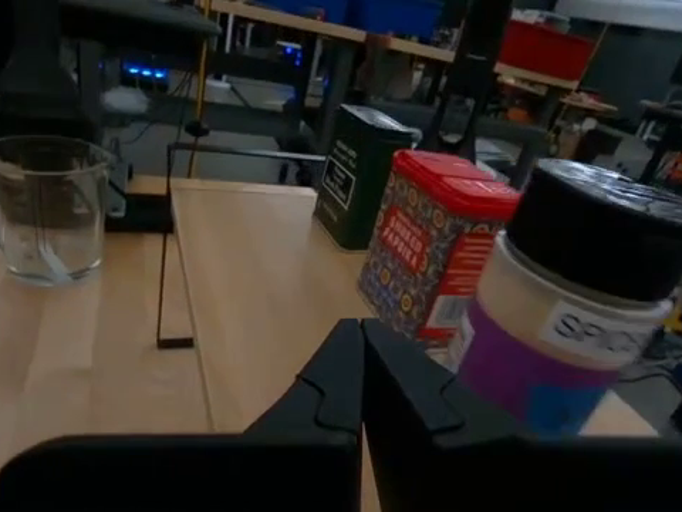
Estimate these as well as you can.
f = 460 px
In this photo, of the surface at (253, 290) and the purple jar at (574, 313), the one closer to the camera is the purple jar at (574, 313).
The distance from the camera to the surface at (650, 167) is 2.48 m.
The surface at (235, 54) lies at roughly 2.77 m from the camera.
Of the surface at (404, 326) and the surface at (360, 369), the more distant from the viewpoint is the surface at (404, 326).
Along the camera's viewing axis, the surface at (260, 97) is 3.25 m out.
By my estimate, the surface at (115, 172) is 0.63 m from the camera.
The surface at (404, 326) lies at a distance from the purple jar at (574, 313) of about 0.11 m.
The vector from the surface at (650, 167) to the surface at (360, 369) has a length of 2.92 m.
